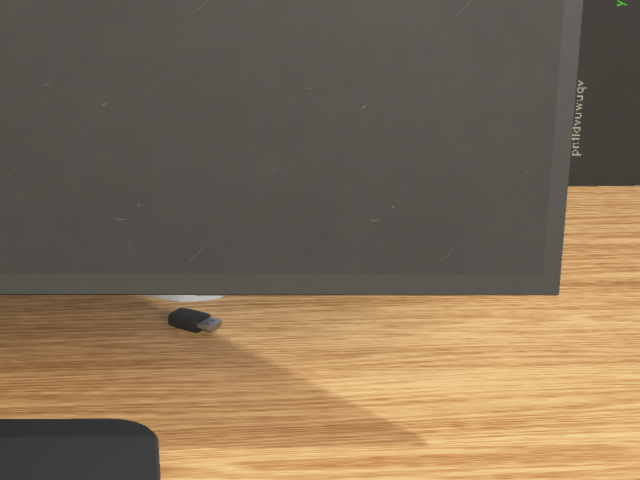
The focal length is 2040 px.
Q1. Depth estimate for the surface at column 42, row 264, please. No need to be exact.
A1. Roughly 97cm.

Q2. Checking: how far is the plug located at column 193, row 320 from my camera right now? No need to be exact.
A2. Roughly 124cm.

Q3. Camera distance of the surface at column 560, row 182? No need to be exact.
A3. Roughly 99cm.

